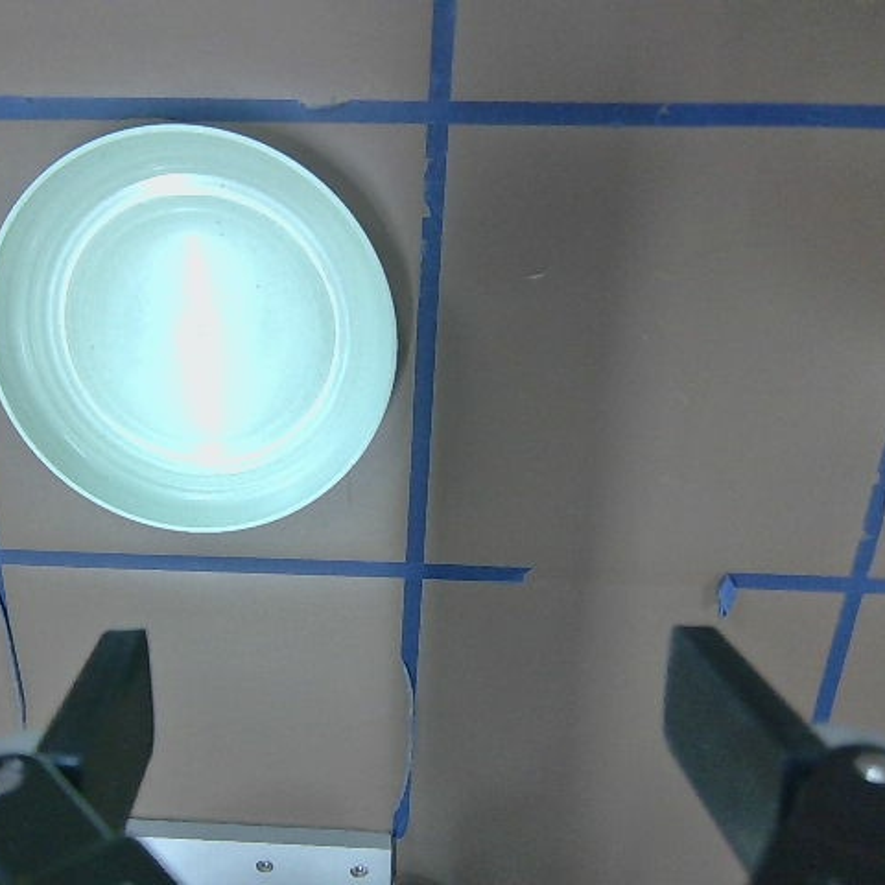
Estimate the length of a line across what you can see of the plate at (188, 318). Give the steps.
True size: about 19.5 cm
Edges: (188, 126), (188, 530)
Size in the image = 530 - 126 = 404 px
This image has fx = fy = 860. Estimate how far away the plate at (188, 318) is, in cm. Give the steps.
Distance = focal length * true size / size in the image = 860 * 19.5 / 404 = 41.5 cm
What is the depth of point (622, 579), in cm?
46.9
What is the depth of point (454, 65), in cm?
38.1
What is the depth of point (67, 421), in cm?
43.5
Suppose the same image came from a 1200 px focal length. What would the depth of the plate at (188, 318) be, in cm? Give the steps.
Distance = focal length * true size / size in the image = 1200 * 19.5 / 404 = 57.9 cm
